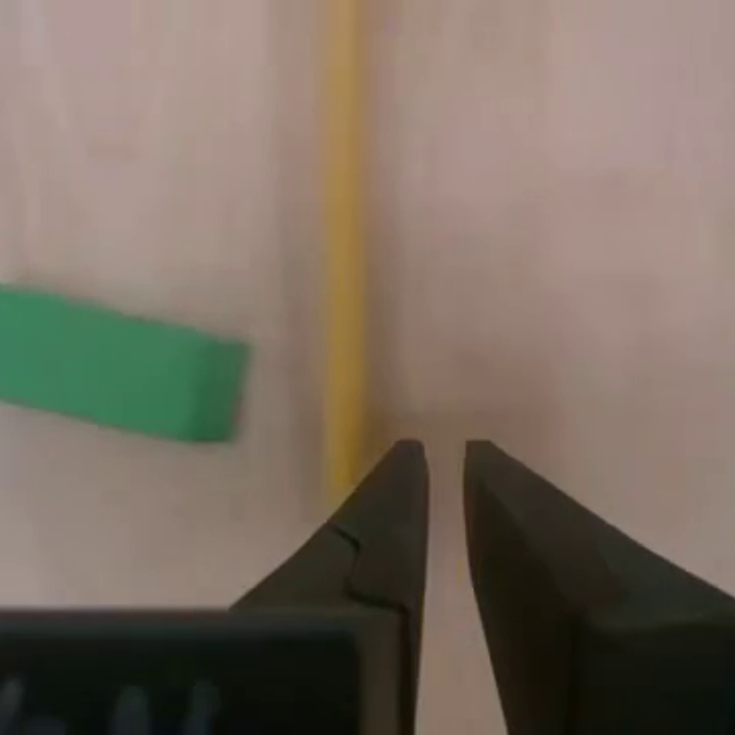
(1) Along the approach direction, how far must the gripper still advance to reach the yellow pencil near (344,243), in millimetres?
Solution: 20 millimetres in the pointing direction.
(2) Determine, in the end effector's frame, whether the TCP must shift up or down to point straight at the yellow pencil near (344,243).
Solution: Move up.
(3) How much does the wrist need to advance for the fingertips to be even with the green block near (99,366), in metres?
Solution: The green block near (99,366) is 0.011 metres ahead.
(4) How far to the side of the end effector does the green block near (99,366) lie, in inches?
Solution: Just about 2.4 inches left.
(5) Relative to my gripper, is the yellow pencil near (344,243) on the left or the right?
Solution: Left, judging by the image.
